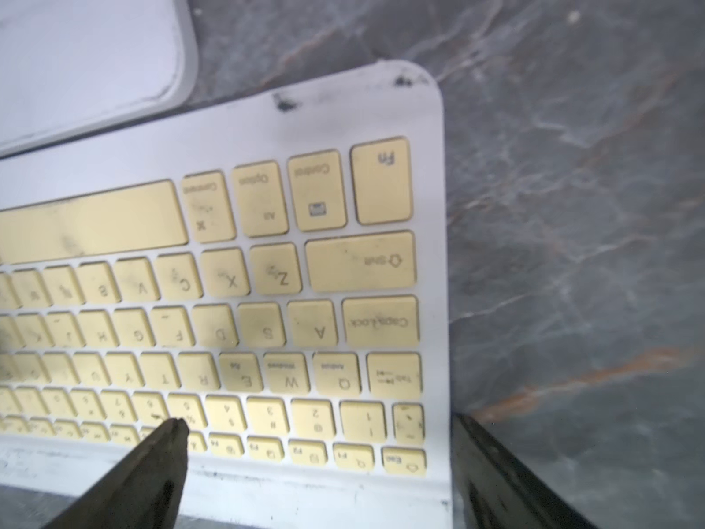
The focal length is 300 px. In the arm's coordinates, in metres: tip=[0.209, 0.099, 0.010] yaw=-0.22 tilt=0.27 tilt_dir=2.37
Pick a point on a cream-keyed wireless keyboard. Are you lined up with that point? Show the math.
Cream-keyed wireless keyboard: pixel (199, 267)
Going straight down, the gripper lands at: (322, 423)
Gap right in the image ~ -0.039 m
Gap up in the image ~ 0.049 m
Image right, in the arm's axes = (cos(yaw), sin(yaw)) = (cos(-0.22), sin(-0.22)) = (0.976, -0.218)
Image up, in the arm's axes = (-sin(yaw), cos(yaw)) = (0.218, 0.976)
Move = gap right * image right + gap up * image up = -0.039 * (0.976, -0.218) + 0.049 * (0.218, 0.976) = (-0.027, 0.056) m
New position = tip + move = (0.209, 0.099) + (-0.027, 0.056) = (0.182, 0.155) m
Distance to move = sqrt((-0.027)**2 + 0.056**2) = 0.062 m
Lined up (within 0.02 m)? 0.062 >= 0.02, so no
